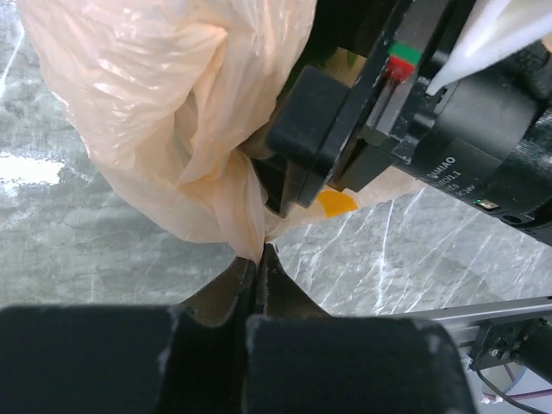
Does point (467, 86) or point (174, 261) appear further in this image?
point (174, 261)

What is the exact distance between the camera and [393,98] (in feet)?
0.275

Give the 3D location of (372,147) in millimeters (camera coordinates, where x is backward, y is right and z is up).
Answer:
(-105, 30, 19)

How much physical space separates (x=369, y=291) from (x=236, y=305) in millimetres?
251

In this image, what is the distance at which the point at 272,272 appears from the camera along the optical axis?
10.5 cm

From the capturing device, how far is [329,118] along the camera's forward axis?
0.263ft

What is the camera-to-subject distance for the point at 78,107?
0.121m

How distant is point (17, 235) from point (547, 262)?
0.544 m

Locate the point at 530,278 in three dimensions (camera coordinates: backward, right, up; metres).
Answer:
(-0.417, 0.319, -0.086)

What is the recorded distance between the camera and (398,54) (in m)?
0.080

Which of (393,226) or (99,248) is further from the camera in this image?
(393,226)

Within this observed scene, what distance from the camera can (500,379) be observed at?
18.36 inches

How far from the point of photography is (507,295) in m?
0.409

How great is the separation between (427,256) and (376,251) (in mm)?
66

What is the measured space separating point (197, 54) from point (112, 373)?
0.105 meters

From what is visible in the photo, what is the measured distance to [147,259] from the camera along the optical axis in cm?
21.4

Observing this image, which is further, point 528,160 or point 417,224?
point 417,224

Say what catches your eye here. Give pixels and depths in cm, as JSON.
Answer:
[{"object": "plastic bag", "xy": [147, 112], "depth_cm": 12.1}]
